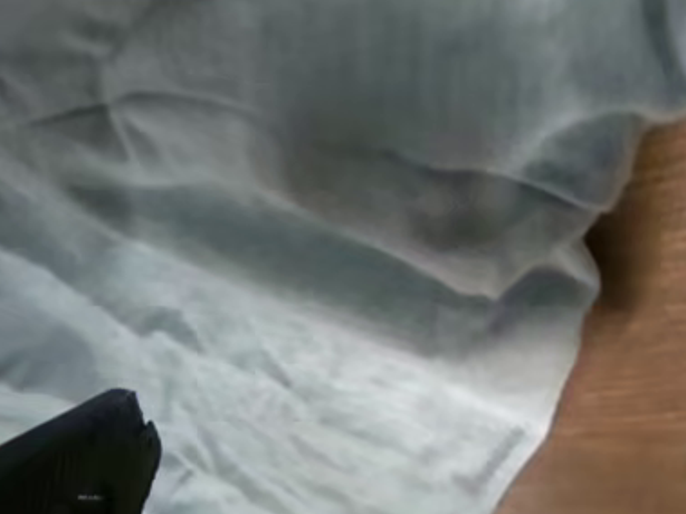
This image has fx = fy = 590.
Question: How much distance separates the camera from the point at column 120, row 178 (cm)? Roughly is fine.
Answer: 13 centimetres

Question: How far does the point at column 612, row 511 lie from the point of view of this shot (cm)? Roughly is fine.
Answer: 13 centimetres

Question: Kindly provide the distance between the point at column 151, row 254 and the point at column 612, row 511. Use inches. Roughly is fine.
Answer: 5 inches

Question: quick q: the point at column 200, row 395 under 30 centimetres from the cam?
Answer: yes

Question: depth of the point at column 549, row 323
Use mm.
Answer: 105 millimetres

